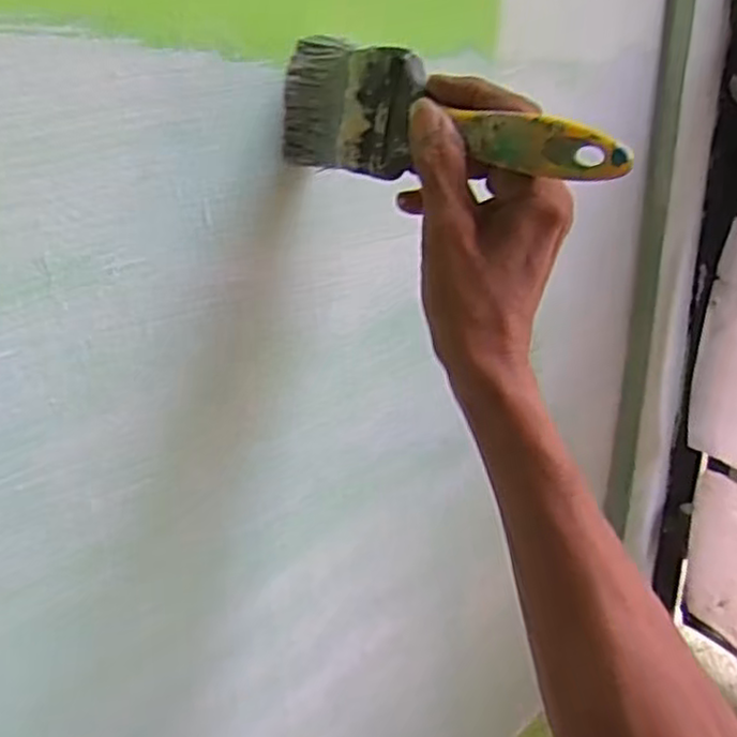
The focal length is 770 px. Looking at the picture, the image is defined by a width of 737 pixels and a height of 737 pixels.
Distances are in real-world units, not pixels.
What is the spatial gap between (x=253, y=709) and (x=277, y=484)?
18.6 cm

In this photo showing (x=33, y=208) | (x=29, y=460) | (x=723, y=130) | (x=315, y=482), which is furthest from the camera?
(x=723, y=130)

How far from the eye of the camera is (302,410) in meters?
0.506

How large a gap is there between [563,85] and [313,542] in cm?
40.3

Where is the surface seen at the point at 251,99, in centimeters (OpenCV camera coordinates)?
(-6.0, -13.9, 39.6)

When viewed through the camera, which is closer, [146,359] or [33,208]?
[33,208]

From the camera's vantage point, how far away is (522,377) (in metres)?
0.343

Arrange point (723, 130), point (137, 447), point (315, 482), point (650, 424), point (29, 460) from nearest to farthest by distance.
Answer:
point (29, 460) → point (137, 447) → point (315, 482) → point (723, 130) → point (650, 424)

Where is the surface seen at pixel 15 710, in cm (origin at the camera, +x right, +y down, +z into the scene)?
(-18.8, 18.2, 41.0)

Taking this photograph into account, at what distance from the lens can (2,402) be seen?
356mm

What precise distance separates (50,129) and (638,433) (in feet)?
2.492

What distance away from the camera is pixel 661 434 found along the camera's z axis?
930 mm

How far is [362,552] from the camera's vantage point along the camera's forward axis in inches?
23.61

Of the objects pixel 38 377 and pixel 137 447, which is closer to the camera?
pixel 38 377

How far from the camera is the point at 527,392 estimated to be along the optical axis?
13.36 inches

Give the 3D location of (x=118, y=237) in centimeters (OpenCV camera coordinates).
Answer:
(-12.1, -6.3, 37.1)

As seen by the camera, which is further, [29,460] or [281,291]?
[281,291]

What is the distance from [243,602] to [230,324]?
20.4 centimetres

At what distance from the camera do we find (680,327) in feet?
2.806

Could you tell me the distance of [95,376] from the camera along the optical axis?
38.6cm

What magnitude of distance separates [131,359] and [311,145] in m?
0.150

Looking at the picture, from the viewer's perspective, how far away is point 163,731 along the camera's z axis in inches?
19.85

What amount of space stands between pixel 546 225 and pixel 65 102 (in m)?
0.215
